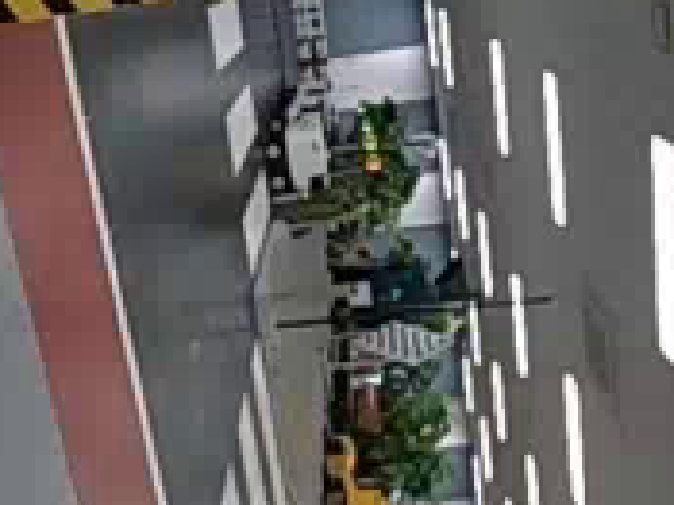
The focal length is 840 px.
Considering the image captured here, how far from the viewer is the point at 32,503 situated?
8.402ft

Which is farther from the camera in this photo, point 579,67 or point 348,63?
point 348,63

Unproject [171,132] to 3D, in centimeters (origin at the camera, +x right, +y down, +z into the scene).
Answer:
(-101.7, -73.2, 499.1)

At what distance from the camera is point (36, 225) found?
2943 mm

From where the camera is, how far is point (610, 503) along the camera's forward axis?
22.488ft

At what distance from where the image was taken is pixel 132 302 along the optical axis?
385.0 cm

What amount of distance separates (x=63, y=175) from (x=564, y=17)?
13.761 feet

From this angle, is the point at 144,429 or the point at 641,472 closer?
the point at 144,429

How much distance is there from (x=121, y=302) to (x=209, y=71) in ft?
10.790

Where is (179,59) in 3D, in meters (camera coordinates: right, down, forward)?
(-1.068, -1.300, 5.461)

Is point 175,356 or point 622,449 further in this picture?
point 622,449

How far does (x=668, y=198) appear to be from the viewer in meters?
4.481

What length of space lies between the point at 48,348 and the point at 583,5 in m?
4.218

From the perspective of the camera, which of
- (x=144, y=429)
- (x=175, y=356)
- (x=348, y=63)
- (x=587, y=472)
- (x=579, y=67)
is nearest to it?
(x=144, y=429)

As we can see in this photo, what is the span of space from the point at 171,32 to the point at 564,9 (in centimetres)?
284.1

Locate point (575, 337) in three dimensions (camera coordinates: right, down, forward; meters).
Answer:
(1.958, 0.686, 7.260)

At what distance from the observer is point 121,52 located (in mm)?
4085

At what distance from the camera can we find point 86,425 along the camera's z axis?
125.72 inches

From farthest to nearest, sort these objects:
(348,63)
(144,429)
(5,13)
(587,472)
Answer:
(348,63)
(587,472)
(144,429)
(5,13)

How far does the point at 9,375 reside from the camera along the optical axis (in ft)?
8.147

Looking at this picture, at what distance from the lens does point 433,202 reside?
12.161 meters

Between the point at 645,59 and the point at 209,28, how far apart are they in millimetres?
3564

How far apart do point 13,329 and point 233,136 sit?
4.935m
